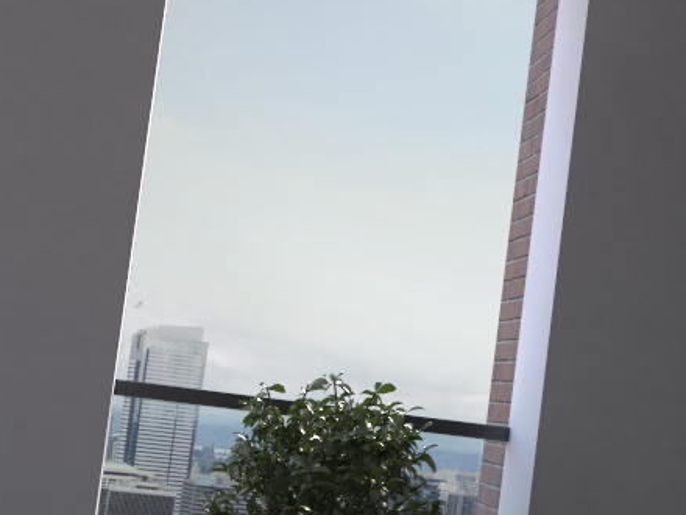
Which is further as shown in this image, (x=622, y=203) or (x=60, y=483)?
(x=622, y=203)

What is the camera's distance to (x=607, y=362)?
4.31 meters

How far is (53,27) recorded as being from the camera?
4148 millimetres

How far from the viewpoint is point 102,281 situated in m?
4.11

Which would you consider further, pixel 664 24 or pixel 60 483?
pixel 664 24

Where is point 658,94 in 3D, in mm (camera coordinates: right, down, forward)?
(1014, -523, 4414)

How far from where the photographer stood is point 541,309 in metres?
4.42

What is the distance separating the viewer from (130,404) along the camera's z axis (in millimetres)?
4429

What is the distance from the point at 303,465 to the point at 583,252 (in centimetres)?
121

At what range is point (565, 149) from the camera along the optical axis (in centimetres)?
442

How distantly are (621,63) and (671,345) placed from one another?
36.0 inches

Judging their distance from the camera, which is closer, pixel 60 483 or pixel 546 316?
pixel 60 483

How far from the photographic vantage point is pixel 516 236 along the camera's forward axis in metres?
4.86

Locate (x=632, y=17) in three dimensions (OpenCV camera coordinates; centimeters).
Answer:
(93, -77, 442)

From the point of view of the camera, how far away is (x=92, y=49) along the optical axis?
416 centimetres

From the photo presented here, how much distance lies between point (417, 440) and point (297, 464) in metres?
0.72

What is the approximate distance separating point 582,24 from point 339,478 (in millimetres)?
1706

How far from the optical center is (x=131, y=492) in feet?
14.4

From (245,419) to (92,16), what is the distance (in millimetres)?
1268

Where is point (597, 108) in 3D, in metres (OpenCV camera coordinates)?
(0.81, -0.47, 4.38)

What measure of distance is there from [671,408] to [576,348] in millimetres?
367
